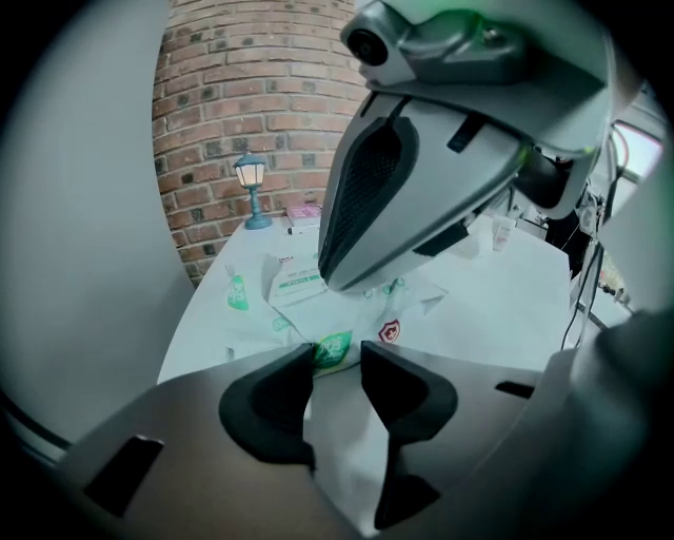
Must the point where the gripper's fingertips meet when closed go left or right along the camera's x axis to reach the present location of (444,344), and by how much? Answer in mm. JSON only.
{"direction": "right", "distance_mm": 85}

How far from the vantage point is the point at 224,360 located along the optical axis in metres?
0.101

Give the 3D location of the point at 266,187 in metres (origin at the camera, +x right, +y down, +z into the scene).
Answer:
(-0.206, -0.244, 0.424)

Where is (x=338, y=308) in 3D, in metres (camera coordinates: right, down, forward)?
(0.002, 0.026, 0.103)

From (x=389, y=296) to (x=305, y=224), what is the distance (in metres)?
0.291

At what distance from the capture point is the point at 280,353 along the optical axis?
0.065 m

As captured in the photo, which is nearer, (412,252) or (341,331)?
(412,252)

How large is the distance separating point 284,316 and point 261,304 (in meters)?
0.020

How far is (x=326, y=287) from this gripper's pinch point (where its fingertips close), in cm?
4.3

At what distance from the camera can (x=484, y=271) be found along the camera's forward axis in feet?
0.682

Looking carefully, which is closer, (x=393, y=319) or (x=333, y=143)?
(x=393, y=319)

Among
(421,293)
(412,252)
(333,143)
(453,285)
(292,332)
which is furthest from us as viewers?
(333,143)

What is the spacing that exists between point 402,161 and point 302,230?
295 millimetres

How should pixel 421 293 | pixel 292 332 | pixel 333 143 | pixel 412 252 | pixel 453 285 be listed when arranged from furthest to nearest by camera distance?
pixel 333 143 > pixel 453 285 > pixel 421 293 > pixel 292 332 > pixel 412 252

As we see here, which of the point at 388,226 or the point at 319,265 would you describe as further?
the point at 319,265

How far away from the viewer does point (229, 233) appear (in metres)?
0.446

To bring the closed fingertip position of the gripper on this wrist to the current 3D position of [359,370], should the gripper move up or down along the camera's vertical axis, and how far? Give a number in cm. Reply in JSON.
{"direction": "down", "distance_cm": 1.8}

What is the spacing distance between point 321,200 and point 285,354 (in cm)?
51.5

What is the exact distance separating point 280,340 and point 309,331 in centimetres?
1.9

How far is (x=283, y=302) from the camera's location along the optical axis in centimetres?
10.4

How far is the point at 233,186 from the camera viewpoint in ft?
1.263

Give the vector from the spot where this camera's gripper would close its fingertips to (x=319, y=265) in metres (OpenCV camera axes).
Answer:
(-0.020, -0.056, 0.010)

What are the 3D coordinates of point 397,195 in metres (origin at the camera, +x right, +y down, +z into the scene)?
(0.026, -0.031, 0.061)

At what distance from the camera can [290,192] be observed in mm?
456

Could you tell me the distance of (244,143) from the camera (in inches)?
13.34

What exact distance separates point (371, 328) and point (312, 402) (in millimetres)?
62

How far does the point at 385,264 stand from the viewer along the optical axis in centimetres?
7.3
